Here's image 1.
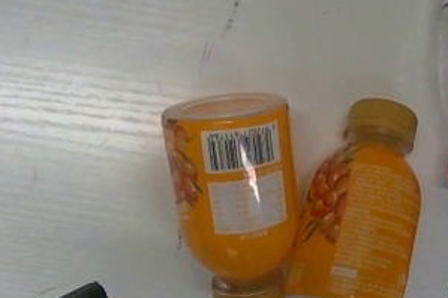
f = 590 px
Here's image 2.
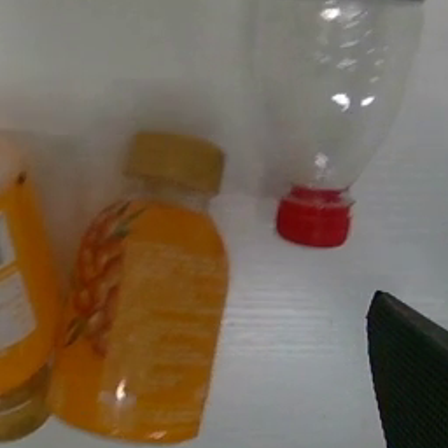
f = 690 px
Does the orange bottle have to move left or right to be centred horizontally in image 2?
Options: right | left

right

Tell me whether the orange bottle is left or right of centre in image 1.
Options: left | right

right

